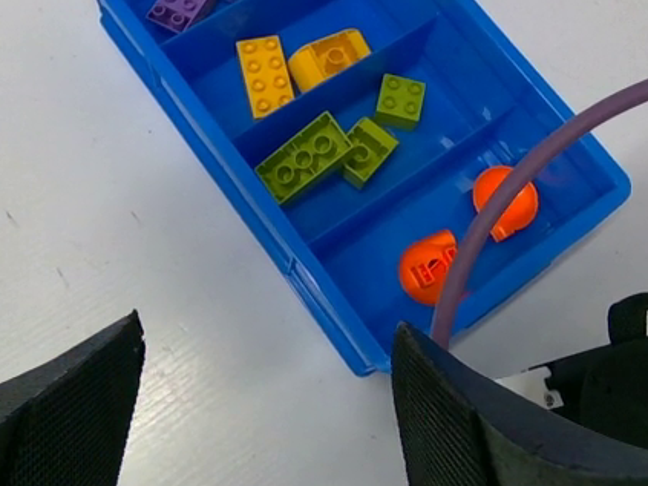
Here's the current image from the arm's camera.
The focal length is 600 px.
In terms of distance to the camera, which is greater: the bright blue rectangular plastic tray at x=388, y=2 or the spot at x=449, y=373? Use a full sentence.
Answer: Of the bright blue rectangular plastic tray at x=388, y=2 and the spot at x=449, y=373, the more remote from the camera is the bright blue rectangular plastic tray at x=388, y=2.
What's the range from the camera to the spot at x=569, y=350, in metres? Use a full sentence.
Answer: The z-distance from the camera to the spot at x=569, y=350 is 0.429 m.
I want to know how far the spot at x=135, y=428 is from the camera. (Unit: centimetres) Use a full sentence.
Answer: Measured from the camera, the spot at x=135, y=428 is 37.7 cm away.
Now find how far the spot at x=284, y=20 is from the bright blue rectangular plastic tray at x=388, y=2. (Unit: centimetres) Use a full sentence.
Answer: The bright blue rectangular plastic tray at x=388, y=2 and the spot at x=284, y=20 sit about 8.0 cm from each other.
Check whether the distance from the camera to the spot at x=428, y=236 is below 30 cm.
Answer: No
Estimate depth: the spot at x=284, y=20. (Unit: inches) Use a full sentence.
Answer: Along the camera's viewing axis, the spot at x=284, y=20 is 18.2 in out.
